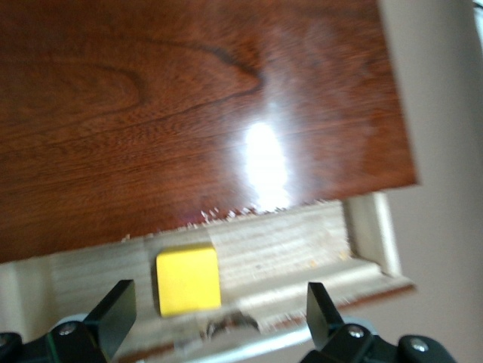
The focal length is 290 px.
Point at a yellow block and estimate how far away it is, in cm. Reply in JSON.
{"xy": [189, 277], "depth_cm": 24.8}
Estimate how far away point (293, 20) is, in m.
0.217
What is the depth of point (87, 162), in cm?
19.0
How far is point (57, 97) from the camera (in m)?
0.191
